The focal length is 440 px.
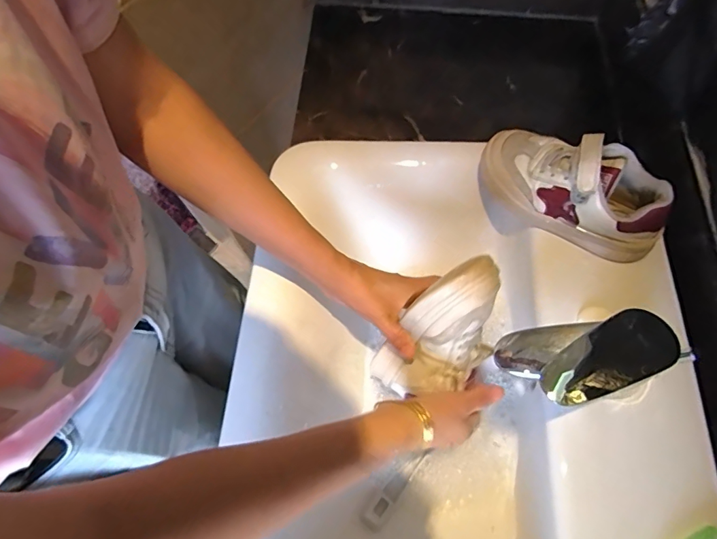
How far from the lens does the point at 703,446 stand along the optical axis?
0.39m

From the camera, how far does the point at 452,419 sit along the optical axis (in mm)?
367

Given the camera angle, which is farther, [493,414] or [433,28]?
[433,28]

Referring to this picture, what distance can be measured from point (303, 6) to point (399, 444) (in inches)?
30.61

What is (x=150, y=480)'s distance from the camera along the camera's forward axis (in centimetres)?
26.5

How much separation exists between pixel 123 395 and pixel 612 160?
49.9cm

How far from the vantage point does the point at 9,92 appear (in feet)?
0.61

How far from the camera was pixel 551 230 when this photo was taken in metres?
0.47

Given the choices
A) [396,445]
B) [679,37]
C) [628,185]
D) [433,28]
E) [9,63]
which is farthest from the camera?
[433,28]

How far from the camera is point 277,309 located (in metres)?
0.47

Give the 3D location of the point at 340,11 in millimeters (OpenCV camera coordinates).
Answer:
(-32, -464, 795)

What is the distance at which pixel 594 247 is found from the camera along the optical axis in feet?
1.49

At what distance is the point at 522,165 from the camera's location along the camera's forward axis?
461mm

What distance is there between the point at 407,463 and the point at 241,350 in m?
0.22

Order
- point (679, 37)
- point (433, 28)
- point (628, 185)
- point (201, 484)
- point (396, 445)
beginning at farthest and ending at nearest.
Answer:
point (433, 28) > point (679, 37) > point (628, 185) > point (396, 445) > point (201, 484)

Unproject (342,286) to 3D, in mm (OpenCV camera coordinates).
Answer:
(-15, 16, 408)

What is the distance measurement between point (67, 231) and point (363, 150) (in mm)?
390

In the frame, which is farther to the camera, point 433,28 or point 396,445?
point 433,28

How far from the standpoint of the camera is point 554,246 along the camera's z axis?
472 mm

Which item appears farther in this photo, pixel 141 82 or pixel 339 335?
pixel 339 335

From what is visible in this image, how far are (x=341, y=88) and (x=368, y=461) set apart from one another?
59.0 centimetres

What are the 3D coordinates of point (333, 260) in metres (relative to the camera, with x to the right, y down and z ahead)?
(-0.023, -0.008, 0.408)

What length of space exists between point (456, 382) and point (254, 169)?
0.26 m
